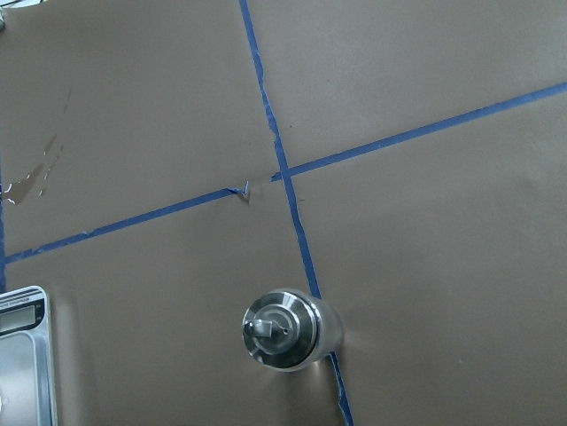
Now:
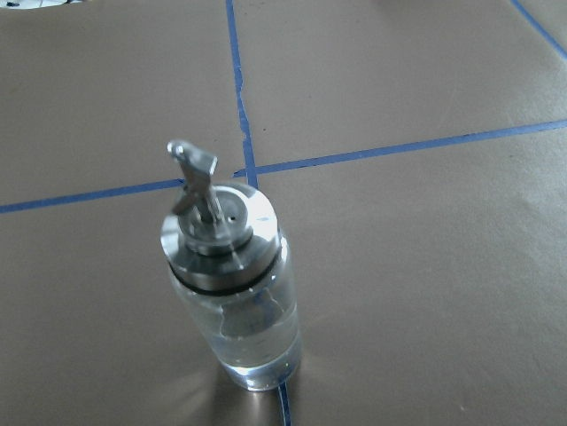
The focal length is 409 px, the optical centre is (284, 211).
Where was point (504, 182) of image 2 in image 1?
[511, 160]
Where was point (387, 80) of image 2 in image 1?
[402, 48]
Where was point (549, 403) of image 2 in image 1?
[526, 354]
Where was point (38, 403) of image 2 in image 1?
[174, 376]
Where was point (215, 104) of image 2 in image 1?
[243, 101]
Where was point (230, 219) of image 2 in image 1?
[284, 332]
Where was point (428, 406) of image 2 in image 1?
[436, 362]
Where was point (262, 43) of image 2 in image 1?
[275, 16]
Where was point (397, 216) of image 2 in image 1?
[413, 207]
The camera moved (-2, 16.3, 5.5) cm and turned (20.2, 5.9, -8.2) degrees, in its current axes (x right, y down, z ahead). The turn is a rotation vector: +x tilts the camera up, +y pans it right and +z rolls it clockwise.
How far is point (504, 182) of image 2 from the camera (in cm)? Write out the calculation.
In image 1: (511, 160)
Lens distortion: small
With the camera's turn undone = (511, 160) rotated by (-20.2, -5.9, 8.2) degrees = (459, 335)
Disparity in y = 335 - 182 = 153 px
Pixels from centre = 335 - 211 = 124 px
Depth = (focal length · move down - pixels from centre · move ahead) / disparity = (409 · 16.3 - 124 · 5.5) / 153 = (6666.7 - 682) / 153 = 5984.7 / 153 = 39.1 cm
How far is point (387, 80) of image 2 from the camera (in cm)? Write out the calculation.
In image 1: (402, 48)
Lens distortion: small
With the camera's turn undone = (402, 48) rotated by (-20.2, -5.9, 8.2) degrees = (361, 215)
Disparity in y = 215 - 80 = 135 px
Pixels from centre = 215 - 211 = 4 px
Depth = (focal length · move down - pixels from centre · move ahead) / disparity = (409 · 16.3 - 4 · 5.5) / 135 = (6666.7 - 22) / 135 = 6644.7 / 135 = 49.2 cm
